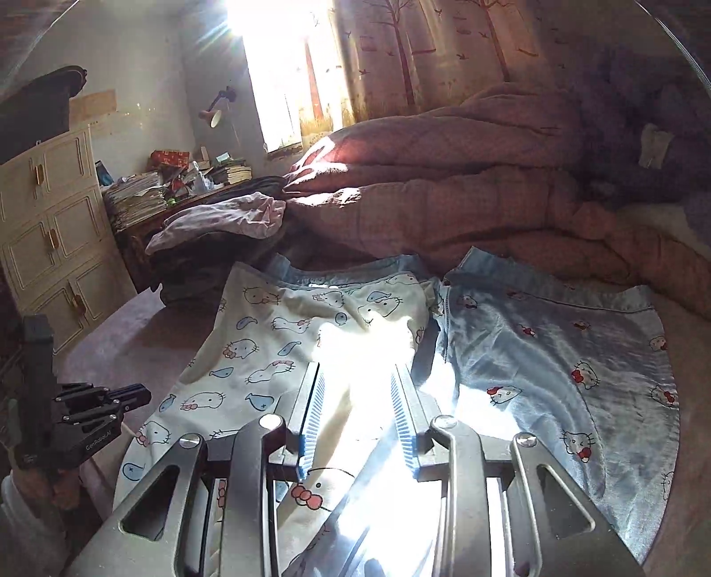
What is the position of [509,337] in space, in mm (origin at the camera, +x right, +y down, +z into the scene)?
(146, 36, 229)

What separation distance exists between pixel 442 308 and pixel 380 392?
129mm

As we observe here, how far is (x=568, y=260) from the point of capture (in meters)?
0.303

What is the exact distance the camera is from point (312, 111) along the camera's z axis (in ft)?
3.822

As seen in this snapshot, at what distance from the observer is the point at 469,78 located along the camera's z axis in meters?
0.806

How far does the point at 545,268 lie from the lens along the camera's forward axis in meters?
0.317

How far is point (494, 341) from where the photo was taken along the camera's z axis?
0.240m

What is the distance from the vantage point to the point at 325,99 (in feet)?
3.641

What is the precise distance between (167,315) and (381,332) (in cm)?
45.1

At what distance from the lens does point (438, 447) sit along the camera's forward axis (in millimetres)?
68

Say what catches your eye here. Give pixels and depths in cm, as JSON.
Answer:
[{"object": "light blue printed garment", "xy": [555, 363], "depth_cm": 17.5}, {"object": "cluttered desk", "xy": [178, 186], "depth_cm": 120.0}]

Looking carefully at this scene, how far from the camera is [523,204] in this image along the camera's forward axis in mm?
343

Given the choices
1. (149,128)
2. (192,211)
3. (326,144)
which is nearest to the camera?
(192,211)

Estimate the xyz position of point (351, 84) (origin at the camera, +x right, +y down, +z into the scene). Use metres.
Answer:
(-0.021, -1.058, 1.038)

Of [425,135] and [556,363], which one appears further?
[425,135]

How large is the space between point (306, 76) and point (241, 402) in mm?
1518

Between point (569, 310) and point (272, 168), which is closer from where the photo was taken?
point (569, 310)

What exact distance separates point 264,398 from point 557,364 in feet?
0.818
